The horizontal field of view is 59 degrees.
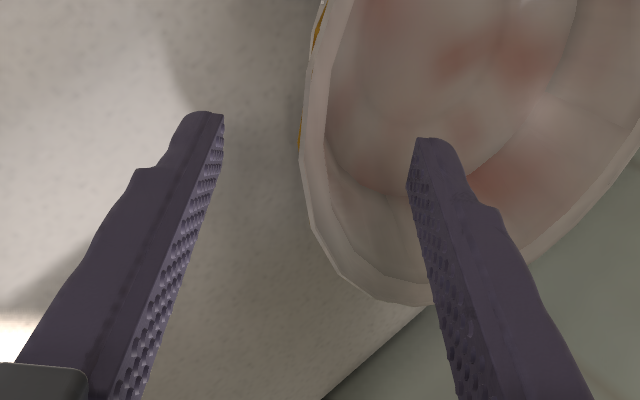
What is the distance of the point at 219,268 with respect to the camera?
29.0 centimetres

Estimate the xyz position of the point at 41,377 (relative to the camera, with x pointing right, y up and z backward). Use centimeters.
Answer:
(-3.5, -2.3, -7.3)

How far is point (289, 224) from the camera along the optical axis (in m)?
0.302

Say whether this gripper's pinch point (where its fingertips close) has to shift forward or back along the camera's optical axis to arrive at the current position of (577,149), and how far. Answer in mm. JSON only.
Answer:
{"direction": "forward", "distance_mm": 154}

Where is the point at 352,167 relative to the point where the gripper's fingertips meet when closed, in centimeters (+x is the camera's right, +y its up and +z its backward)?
(1.6, 0.1, -10.9)

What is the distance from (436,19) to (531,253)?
5.40 inches

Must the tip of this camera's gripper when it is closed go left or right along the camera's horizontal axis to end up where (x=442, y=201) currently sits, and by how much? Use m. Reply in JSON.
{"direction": "right", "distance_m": 0.029}

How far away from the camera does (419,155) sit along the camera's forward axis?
15.8 cm

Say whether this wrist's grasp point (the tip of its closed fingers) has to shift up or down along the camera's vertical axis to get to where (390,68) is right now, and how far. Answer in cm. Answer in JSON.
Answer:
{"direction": "up", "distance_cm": 5.0}

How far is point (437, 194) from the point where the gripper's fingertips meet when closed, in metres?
0.045

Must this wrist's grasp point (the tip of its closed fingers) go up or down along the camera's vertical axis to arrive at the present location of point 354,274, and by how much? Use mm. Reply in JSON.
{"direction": "down", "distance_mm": 45}

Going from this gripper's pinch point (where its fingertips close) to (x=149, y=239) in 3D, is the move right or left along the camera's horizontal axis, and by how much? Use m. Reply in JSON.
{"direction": "left", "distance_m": 0.031}

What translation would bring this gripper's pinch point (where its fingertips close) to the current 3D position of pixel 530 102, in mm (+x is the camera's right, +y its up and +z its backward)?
(122, 42, -160)

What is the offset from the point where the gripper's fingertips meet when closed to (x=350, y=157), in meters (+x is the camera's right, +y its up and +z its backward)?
(0.015, 0.006, -0.107)

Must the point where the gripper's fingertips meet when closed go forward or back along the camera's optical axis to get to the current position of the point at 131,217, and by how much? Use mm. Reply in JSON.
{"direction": "back", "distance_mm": 58}

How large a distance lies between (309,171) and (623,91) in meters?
0.209

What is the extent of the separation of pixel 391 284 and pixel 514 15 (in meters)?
0.162

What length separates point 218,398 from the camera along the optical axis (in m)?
0.342

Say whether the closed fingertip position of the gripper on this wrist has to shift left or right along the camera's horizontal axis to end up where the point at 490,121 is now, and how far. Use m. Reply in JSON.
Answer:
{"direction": "right", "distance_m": 0.098}

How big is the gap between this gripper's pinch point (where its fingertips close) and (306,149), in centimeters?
2.3
